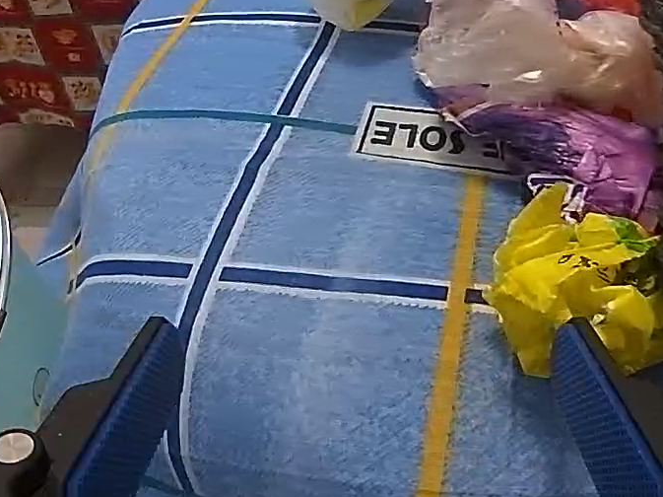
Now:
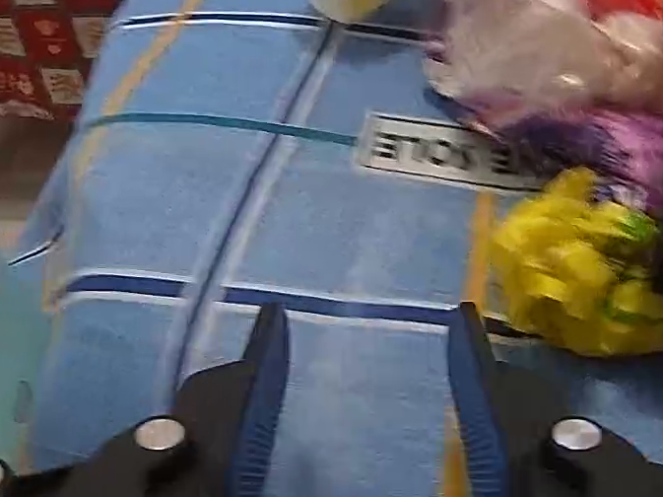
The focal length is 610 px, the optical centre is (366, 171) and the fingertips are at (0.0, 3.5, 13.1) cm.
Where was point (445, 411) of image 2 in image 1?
[427, 379]
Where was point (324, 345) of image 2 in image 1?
[316, 319]
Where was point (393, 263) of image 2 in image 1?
[383, 242]
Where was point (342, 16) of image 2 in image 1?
[344, 22]
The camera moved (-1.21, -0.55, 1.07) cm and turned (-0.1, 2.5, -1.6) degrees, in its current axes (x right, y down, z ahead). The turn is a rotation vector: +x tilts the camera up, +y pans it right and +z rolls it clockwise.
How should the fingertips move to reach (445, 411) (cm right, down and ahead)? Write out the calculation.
Same point in image 1: (427, 379)
Lens distortion: large, but it mostly cancels out here
Corrected for the turn = (427, 379) rotated by (0.1, -2.5, 1.6) degrees = (394, 378)
Shift in x = 394 - 445 = -51 px
Pixels from centre = 394 - 366 = 28 px
Depth = (focal length * move right - pixels from centre * move ahead) / shift = (610 * (-1.21) - 28 * 1.07) / (-51) = (-738.1 - 29.96) / (-51) = -768.06 / (-51) = 15.1 cm
Right of the camera ≈ 2.1 cm
Down from the camera ≈ 6.3 cm
From the fingertips = (right, down, depth) - fingertips = (2.1, 6.3, 15.1) - (0.0, 3.5, 13.1) = (2.1, 2.8, 2.0) cm
If I closed now, would that point be between the fingertips? no
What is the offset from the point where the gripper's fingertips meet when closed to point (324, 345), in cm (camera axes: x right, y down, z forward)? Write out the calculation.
Same point in image 1: (316, 319)
Lens distortion: small
Corrected for the turn = (316, 319) rotated by (0.1, -2.5, 1.6) degrees = (285, 317)
Shift in x = 285 - 324 = -39 px
Pixels from centre = 285 - 366 = -81 px
Depth = (focal length * move right - pixels from centre * move ahead) / shift = (610 * (-1.21) - (-81) * 1.07) / (-39) = (-738.1 - (-86.67)) / (-39) = -651.43 / (-39) = 16.7 cm
Right of the camera = (x - centre x) * depth / focal length = (324 - 366) * 16.7 / 610 = -1.1 cm
Down from the camera = (y - centre y) * depth / focal length = (345 - 171) * 16.7 / 610 = 4.8 cm
From the fingertips = (right, down, depth) - fingertips = (-1.1, 4.8, 16.7) - (0.0, 3.5, 13.1) = (-1.1, 1.3, 3.6) cm
If I closed now, would that point be between the fingertips? no
